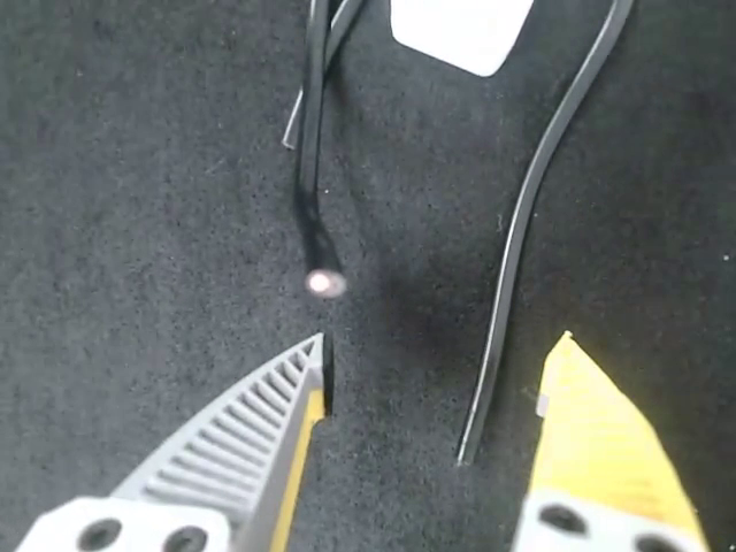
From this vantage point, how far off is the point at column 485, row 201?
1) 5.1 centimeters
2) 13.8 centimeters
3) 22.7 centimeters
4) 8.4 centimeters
2) 13.8 centimeters
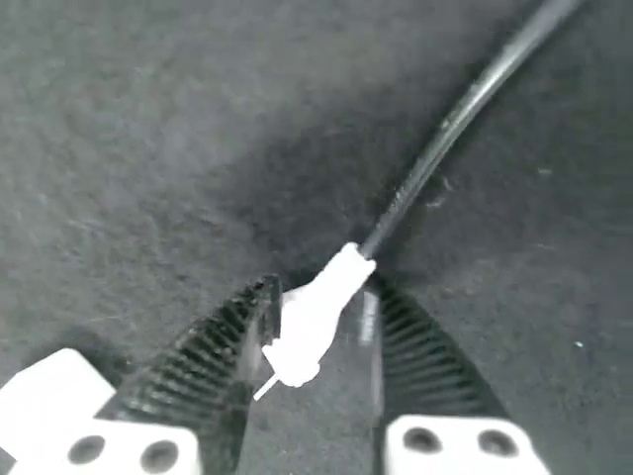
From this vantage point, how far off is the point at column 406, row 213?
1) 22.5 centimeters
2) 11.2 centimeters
2) 11.2 centimeters
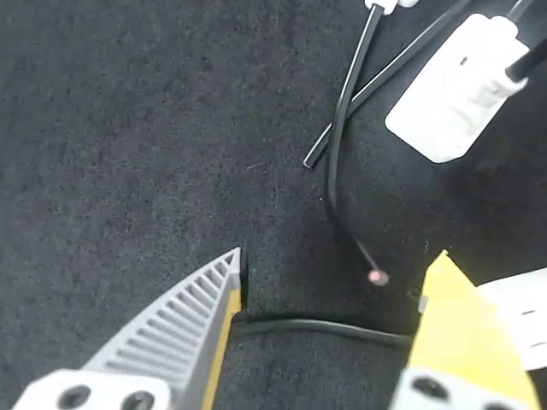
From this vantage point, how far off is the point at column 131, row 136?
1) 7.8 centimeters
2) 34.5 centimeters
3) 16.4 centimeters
3) 16.4 centimeters
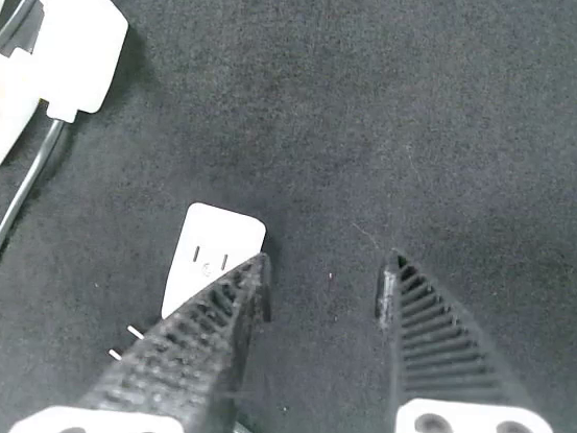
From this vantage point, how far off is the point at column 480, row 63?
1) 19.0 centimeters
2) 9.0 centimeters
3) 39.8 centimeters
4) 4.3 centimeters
1) 19.0 centimeters
